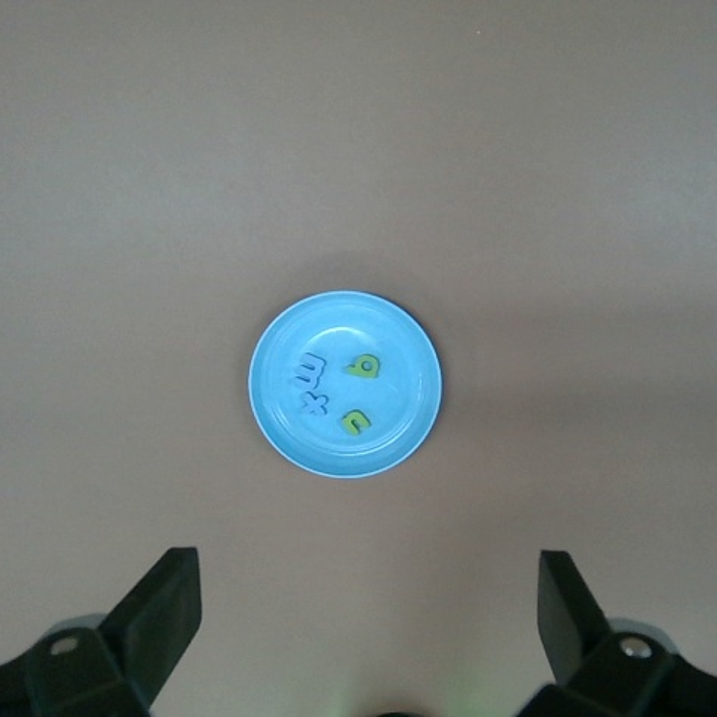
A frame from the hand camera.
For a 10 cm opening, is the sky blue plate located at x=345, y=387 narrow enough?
no
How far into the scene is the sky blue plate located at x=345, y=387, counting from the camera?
62.2 cm
